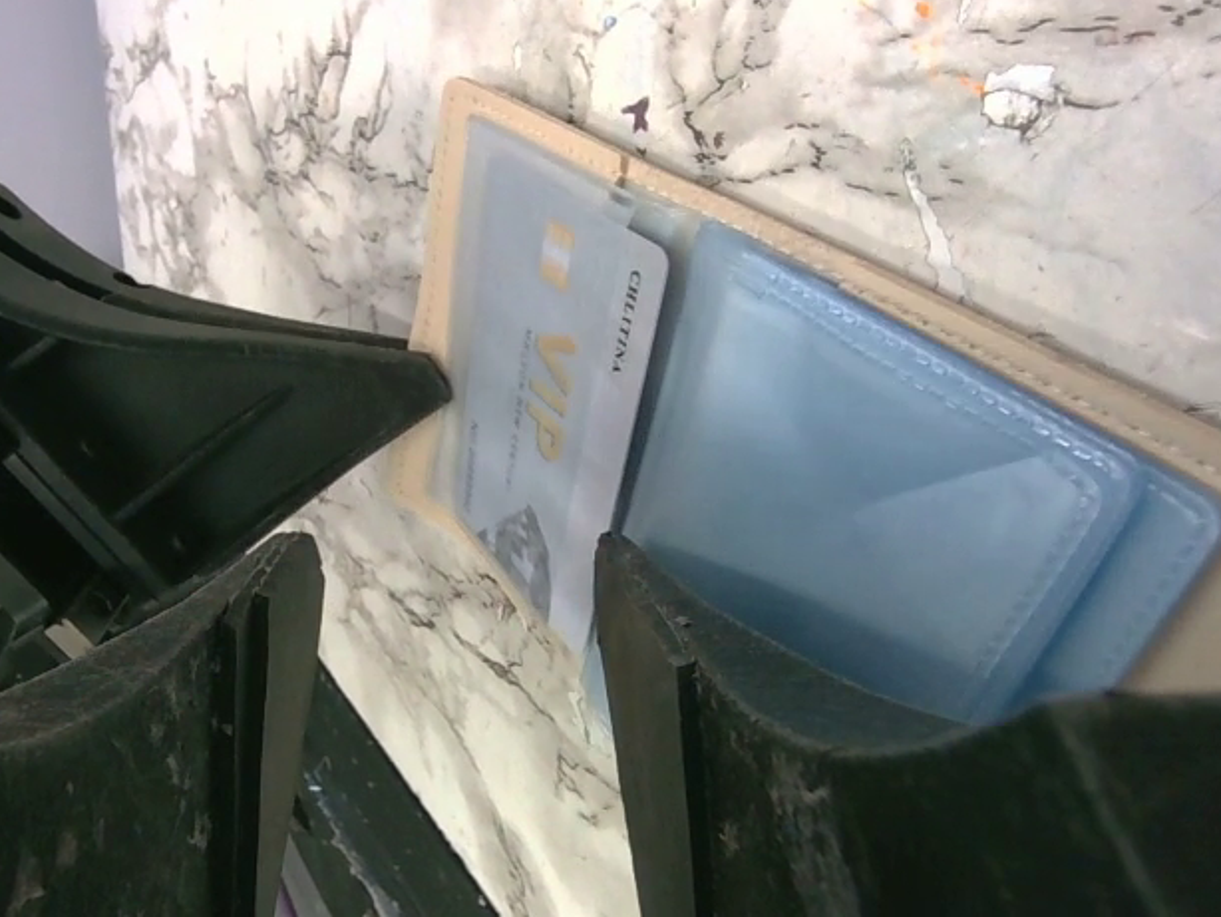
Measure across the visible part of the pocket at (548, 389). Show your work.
True span ≈ 9.4 cm
Endpoints: (529, 605), (569, 163)
Span in pixels = √((569 − 529)² + (605 − 163)²) = 444 px
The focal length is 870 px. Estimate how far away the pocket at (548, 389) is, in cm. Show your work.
Distance from the camera = focal length × true span ÷ span in pixels = 870 × 9.4 ÷ 444 = 18.4 cm
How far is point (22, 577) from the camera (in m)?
0.181
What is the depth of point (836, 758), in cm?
4.6
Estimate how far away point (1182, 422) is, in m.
0.084
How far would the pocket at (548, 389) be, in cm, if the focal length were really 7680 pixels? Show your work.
Distance from the camera = focal length × true span ÷ span in pixels = 7680 × 9.4 ÷ 444 = 162.6 cm
